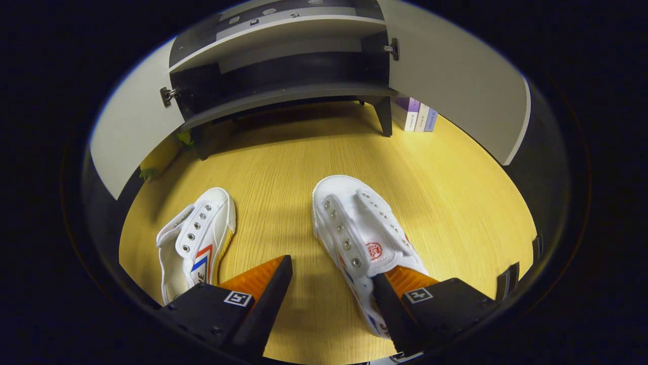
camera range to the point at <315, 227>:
6.8 in
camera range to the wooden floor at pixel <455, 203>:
7.6 in
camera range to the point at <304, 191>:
9.4 in
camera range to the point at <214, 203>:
7.0 in
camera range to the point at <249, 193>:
9.6 in
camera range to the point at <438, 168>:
9.8 in
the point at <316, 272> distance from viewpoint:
6.2 in
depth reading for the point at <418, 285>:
3.0 in
